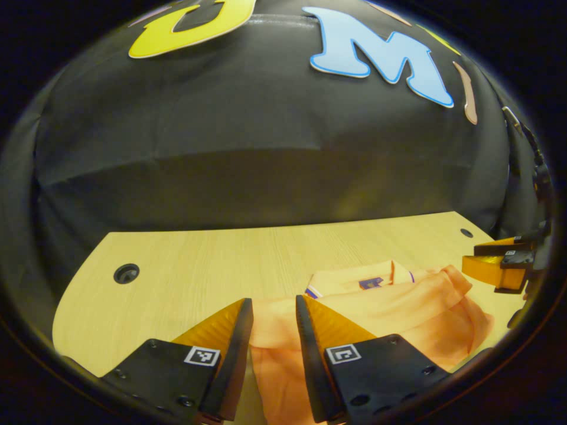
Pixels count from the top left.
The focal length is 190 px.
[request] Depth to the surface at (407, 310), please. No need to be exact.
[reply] 7 inches
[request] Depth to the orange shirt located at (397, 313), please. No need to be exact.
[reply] 7 inches
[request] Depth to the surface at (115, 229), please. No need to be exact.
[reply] 14 inches
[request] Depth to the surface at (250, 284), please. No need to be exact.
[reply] 10 inches
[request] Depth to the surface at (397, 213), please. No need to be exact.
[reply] 17 inches
